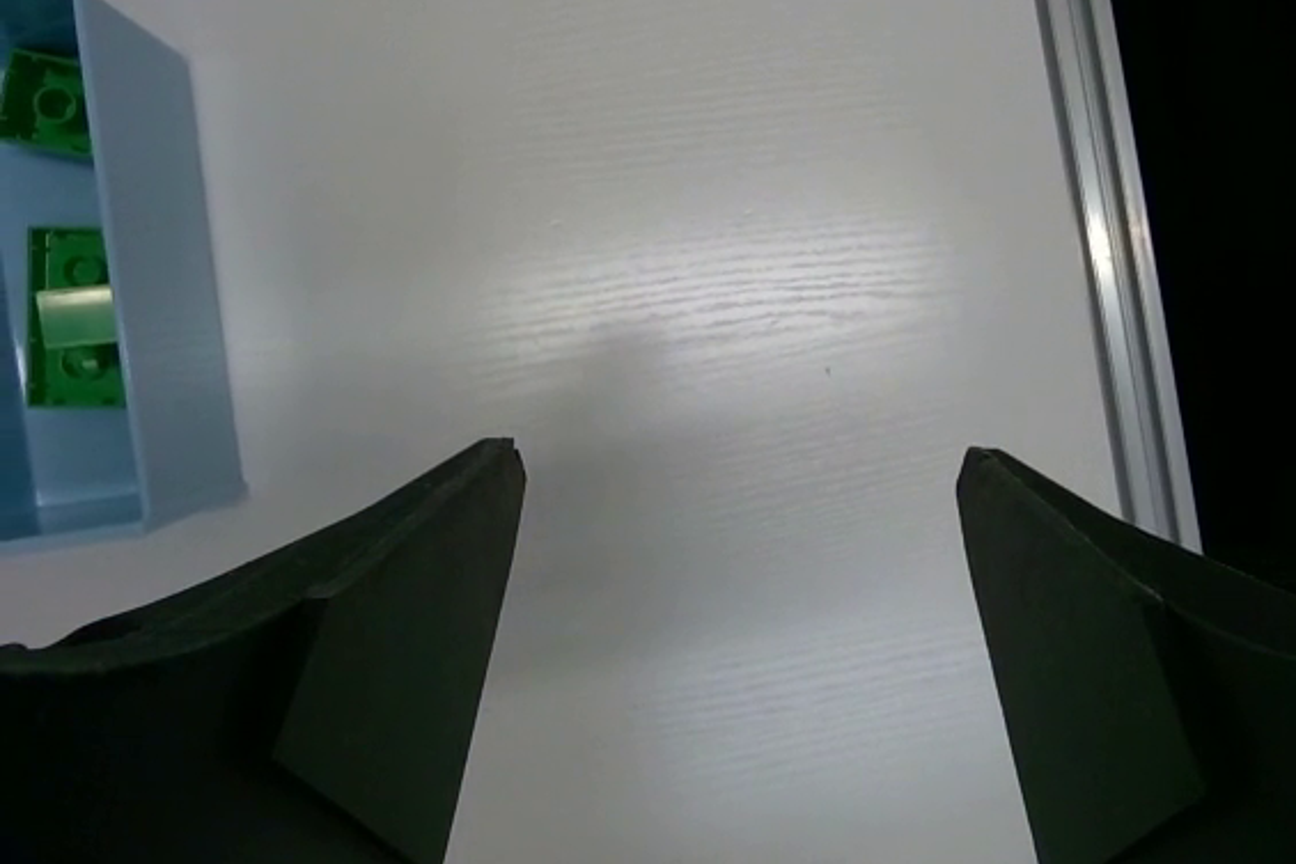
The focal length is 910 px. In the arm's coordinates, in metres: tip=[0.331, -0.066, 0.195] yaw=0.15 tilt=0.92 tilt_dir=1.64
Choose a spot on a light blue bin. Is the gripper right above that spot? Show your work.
Light blue bin: pixel (83, 473)
Where the gripper would land: (677, 418)
Error right in the image: about -0.215 m
Error up in the image: about -0.019 m
Image right, in the arm's axes = (cos(yaw), sin(yaw)) = (cos(0.15), sin(0.15)) = (0.989, 0.149)
Image up, in the arm's axes = (-sin(yaw), cos(yaw)) = (-0.149, 0.989)
Move = error right * image right + error up * image up = -0.215 * (0.989, 0.149) + (-0.019) * (-0.149, 0.989) = (-0.210, -0.051) m
New position = tip + move = (0.331, -0.066) + (-0.210, -0.051) = (0.121, -0.117) m
Distance to move = sqrt((-0.210)^2 + (-0.051)^2) = 0.216 m
Lined up (within 0.02 m)? 0.216 >= 0.02, so no
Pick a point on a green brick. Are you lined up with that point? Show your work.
Green brick: pixel (42, 104)
Where the gripper would land: (677, 418)
Error right in the image: about -0.222 m
Error up in the image: about 0.110 m
Image right, in the arm's axes = (cos(yaw), sin(yaw)) = (cos(0.15), sin(0.15)) = (0.989, 0.149)
Image up, in the arm's axes = (-sin(yaw), cos(yaw)) = (-0.149, 0.989)
Move = error right * image right + error up * image up = -0.222 * (0.989, 0.149) + 0.110 * (-0.149, 0.989) = (-0.236, 0.076) m
New position = tip + move = (0.331, -0.066) + (-0.236, 0.076) = (0.095, 0.010) m
Distance to move = sqrt((-0.236)^2 + 0.076^2) = 0.248 m
Lined up (within 0.02 m)? 0.248 >= 0.02, so no
